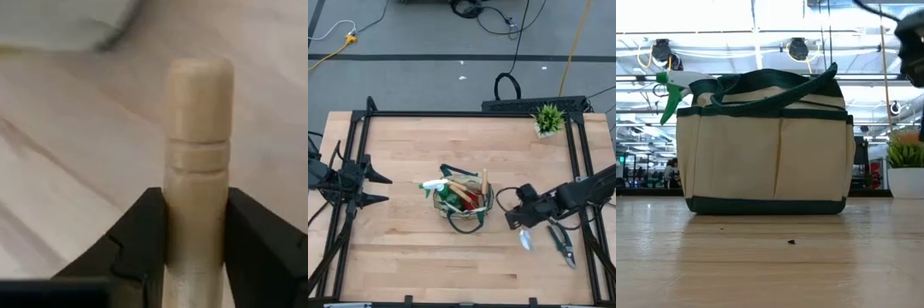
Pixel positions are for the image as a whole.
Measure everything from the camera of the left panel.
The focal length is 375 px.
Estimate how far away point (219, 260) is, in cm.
9.3
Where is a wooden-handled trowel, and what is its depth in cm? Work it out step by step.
Pixel: (196, 160)
Endpoints: (164, 200), (227, 203)
Apparent size = sqrt((227 - 164)**2 + (203 - 200)**2) = 63 px
True size ~ 1.5 cm
Depth = focal length * true size / apparent size = 375 * 1.5 / 63 = 8.9 cm
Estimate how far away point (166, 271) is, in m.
0.094
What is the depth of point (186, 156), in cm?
8.7
